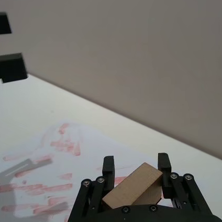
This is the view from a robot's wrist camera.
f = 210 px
The distance from the stamp @ 133,188 to the spot at 50,107 is 0.37 metres.
As far as I can tell, the stamp @ 133,188 is 0.14 metres from the camera.
Measured point to point, the spot at 190,22 and the spot at 49,39 are 0.35 metres apart.
The camera depth at the spot at 22,164 is 0.34 metres.
Between the spot at 190,22 and the spot at 179,109, the one more in the foreground is the spot at 190,22.
Looking through the camera, the spot at 49,39 is about 0.52 metres away.
The spot at 50,107 lies at roughly 0.48 metres from the camera.
